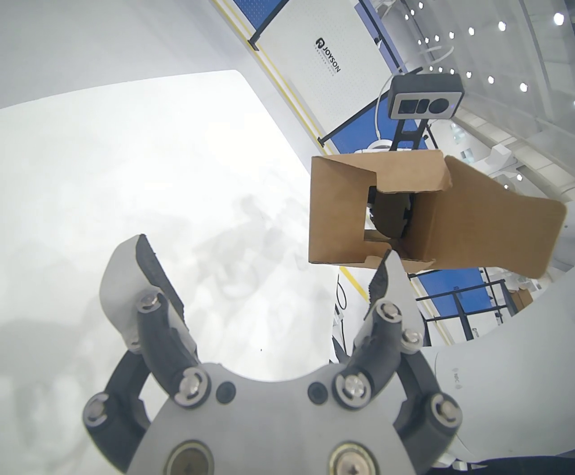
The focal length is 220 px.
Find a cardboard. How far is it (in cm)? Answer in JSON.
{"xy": [466, 221], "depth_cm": 11.4}
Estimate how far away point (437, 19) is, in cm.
390.2
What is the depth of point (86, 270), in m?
0.192
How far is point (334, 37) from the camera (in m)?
2.157
